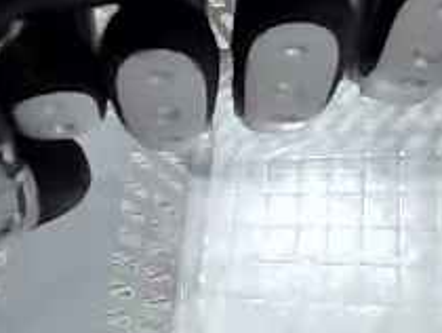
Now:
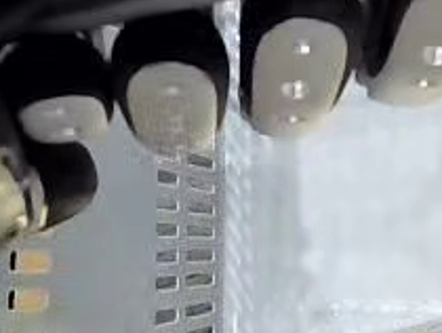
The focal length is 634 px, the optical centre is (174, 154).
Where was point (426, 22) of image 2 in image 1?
on the gripper
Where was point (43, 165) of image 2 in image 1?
on the gripper
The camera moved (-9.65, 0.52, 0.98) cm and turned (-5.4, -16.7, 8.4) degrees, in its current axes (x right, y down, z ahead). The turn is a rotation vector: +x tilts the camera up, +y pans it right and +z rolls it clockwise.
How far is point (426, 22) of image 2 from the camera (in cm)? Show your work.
Match in image 1: it moves with the camera, so can't triangulate
Depth ≈ 8.2 cm
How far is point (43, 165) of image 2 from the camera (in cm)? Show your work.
Match in image 1: it moves with the camera, so can't triangulate
Depth ≈ 10.2 cm
